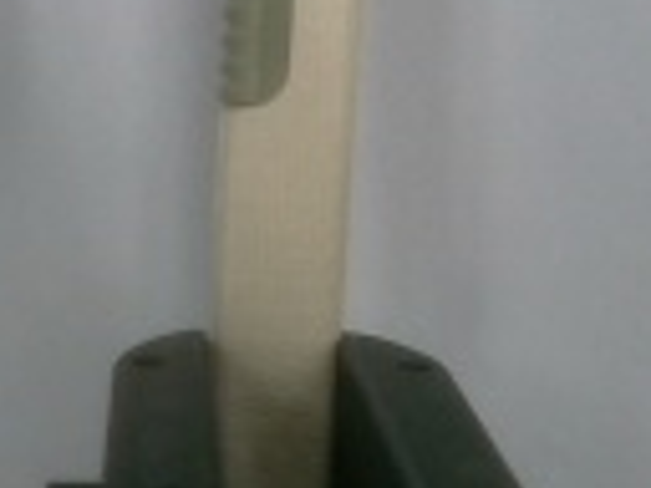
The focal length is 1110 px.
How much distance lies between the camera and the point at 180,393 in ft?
0.29

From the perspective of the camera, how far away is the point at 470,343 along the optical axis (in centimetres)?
13.1

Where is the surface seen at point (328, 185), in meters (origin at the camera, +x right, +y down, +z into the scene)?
(0.000, -0.005, 0.091)

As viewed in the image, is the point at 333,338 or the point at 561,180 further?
the point at 561,180

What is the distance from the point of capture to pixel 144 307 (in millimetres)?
128

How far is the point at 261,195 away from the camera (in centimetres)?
9.0

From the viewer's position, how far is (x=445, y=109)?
12.9 centimetres

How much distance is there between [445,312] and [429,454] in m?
0.05

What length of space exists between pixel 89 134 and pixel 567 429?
0.07 metres

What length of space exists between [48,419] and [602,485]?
66 mm

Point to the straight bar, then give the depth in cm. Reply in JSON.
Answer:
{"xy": [277, 246], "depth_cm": 9.1}

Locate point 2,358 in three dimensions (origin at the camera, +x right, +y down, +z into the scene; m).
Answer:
(-0.038, 0.014, 0.127)

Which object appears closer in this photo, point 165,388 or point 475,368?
point 165,388

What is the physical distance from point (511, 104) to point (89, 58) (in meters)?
0.05

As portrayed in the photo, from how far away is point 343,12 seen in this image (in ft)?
0.29

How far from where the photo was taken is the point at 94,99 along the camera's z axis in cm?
12.5

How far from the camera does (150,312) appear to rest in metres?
0.13
